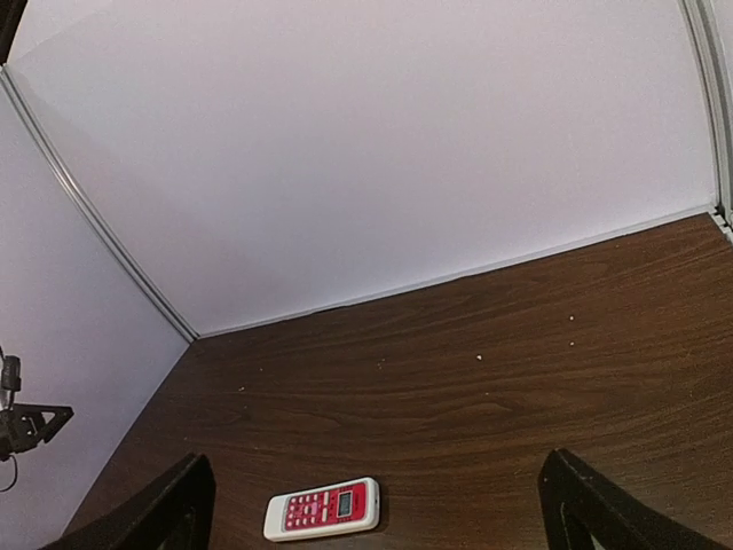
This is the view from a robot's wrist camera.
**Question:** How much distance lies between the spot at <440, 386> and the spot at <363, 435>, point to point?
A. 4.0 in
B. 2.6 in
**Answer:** A

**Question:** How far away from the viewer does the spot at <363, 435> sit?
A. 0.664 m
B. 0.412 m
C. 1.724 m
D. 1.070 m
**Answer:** B

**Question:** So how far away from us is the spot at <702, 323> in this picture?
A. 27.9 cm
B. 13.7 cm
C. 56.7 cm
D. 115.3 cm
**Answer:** A

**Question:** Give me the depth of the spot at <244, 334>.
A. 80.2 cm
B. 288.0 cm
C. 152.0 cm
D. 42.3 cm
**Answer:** A

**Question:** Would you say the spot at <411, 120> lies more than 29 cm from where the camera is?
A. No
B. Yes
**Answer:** B

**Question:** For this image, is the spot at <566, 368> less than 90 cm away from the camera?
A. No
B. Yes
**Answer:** B

